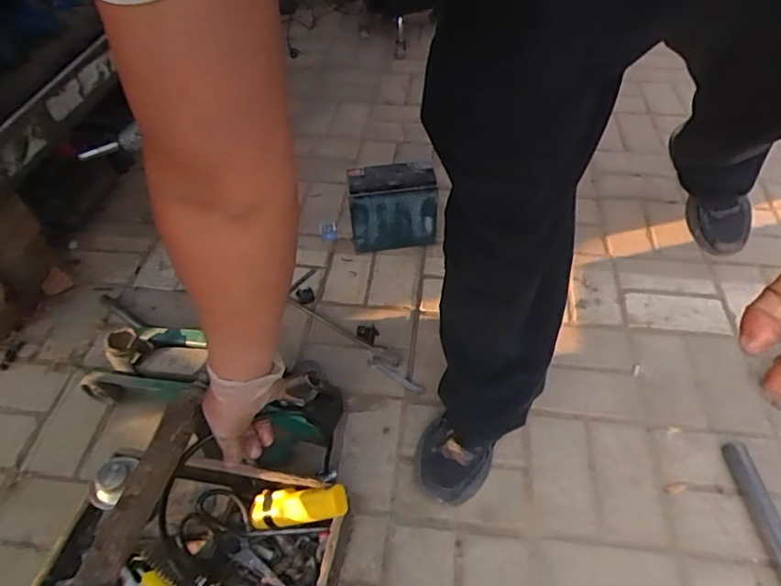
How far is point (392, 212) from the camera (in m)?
1.061
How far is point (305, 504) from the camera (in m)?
0.684
